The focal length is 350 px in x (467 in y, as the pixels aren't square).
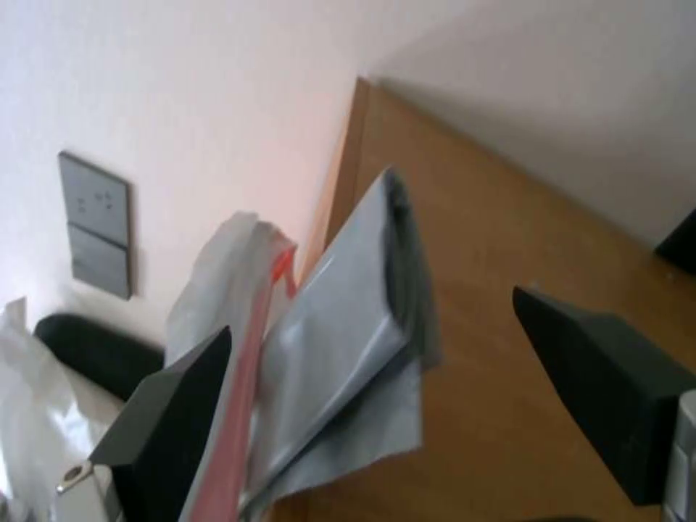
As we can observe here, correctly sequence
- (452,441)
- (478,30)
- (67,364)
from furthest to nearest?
(67,364) → (478,30) → (452,441)

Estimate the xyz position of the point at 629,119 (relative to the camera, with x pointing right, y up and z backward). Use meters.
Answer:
(0.273, 0.104, -0.338)

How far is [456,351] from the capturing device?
0.19 m

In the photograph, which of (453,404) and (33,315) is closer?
(453,404)

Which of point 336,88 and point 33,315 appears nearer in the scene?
point 336,88

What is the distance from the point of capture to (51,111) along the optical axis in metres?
0.42

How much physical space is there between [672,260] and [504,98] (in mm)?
258

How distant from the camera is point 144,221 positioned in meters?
0.48

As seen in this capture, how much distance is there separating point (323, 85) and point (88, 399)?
51.8cm

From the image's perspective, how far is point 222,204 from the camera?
0.45m

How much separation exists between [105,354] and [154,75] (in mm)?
388

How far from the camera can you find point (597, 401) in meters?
0.09

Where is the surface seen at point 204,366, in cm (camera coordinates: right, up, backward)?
(-4.5, -2.4, -11.1)

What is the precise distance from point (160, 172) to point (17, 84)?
0.546 feet

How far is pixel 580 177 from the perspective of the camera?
0.37 m

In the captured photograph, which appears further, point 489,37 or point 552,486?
point 489,37

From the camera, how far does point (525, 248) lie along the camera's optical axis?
0.28 metres

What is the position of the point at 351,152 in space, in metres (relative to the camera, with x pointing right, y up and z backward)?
(0.002, 0.060, -0.256)

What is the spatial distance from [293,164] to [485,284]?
25.5 cm

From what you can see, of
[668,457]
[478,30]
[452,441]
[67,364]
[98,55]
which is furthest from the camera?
[67,364]

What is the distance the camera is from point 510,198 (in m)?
0.32

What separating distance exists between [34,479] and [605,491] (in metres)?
0.69

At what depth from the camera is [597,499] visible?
16.8cm
